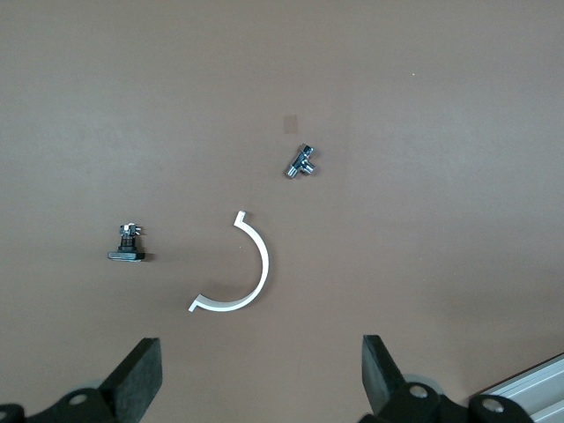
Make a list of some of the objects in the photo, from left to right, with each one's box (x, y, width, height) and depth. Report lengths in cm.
- white curved plastic part: [189, 211, 81, 101], 58.5 cm
- silver metal tee fitting: [286, 144, 29, 35], 56.2 cm
- aluminum profile rail: [481, 353, 83, 70], 55.7 cm

